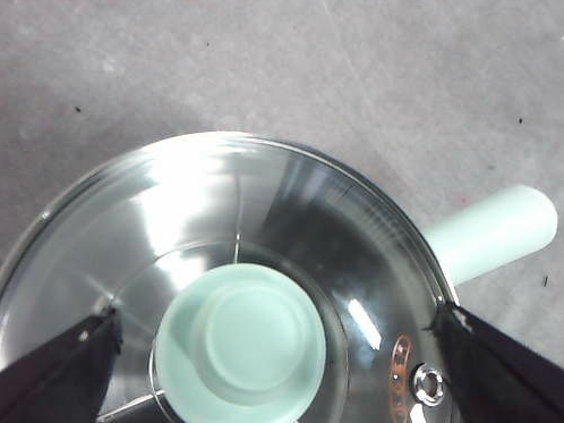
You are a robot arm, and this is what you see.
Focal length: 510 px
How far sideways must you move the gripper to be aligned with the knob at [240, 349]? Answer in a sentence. Lining my fingers up with the knob at [240, 349] takes a sideways move of 0.4 in to the left.
